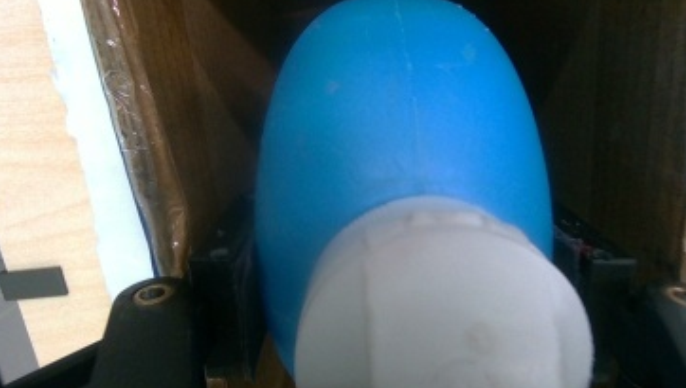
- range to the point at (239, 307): 2.9 inches
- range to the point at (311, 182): 2.9 inches
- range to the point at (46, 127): 9.9 inches
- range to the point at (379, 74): 2.9 inches
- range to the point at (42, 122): 9.9 inches
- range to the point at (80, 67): 9.0 inches
